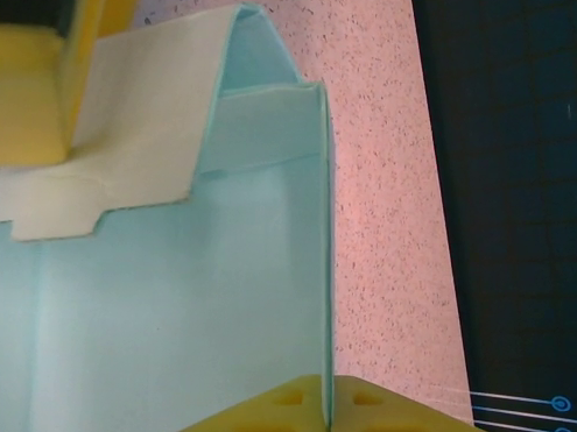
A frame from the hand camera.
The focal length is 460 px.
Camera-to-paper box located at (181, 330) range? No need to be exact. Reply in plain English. Roughly 149mm.
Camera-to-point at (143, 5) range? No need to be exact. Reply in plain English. Roughly 191mm.
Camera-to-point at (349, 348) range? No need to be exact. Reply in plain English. Roughly 293mm.
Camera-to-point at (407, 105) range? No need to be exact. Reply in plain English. Roughly 395mm.
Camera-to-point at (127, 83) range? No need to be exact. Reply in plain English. Roughly 83mm.
